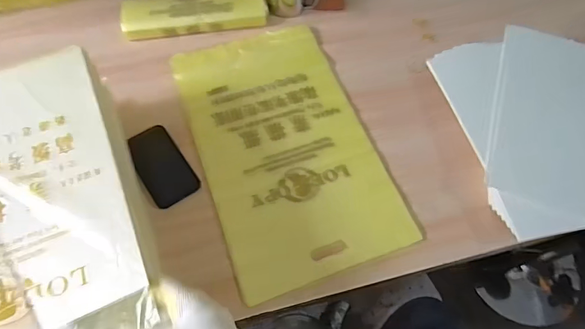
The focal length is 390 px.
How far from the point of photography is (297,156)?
70.8cm

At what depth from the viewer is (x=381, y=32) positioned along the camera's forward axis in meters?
0.89

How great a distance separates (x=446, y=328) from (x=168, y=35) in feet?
2.54

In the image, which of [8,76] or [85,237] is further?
[8,76]

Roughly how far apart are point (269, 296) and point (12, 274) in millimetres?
319

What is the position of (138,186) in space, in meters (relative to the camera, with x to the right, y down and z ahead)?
(-0.244, 0.034, 0.624)

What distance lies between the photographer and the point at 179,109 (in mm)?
747

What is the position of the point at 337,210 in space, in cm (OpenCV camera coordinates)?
(7.5, 7.7, 65.5)

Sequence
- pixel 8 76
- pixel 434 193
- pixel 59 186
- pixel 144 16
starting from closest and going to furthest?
pixel 59 186
pixel 8 76
pixel 434 193
pixel 144 16

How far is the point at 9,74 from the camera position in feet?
1.85

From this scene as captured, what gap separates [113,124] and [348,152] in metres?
0.40

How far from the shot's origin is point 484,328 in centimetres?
156.8

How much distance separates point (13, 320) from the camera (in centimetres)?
39.1

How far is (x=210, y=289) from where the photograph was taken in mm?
604

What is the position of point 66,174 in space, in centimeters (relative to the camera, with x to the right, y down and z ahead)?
(-27.7, 1.3, 48.4)

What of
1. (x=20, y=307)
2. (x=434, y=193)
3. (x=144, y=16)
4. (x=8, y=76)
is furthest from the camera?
(x=144, y=16)

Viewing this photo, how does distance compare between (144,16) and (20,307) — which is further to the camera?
(144,16)

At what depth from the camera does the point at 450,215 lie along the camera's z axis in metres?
0.66

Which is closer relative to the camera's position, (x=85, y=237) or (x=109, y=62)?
(x=85, y=237)

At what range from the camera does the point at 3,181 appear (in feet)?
1.57

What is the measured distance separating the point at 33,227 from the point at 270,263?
31.4 cm

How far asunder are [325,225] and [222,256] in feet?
0.56

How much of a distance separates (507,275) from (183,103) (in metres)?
1.57
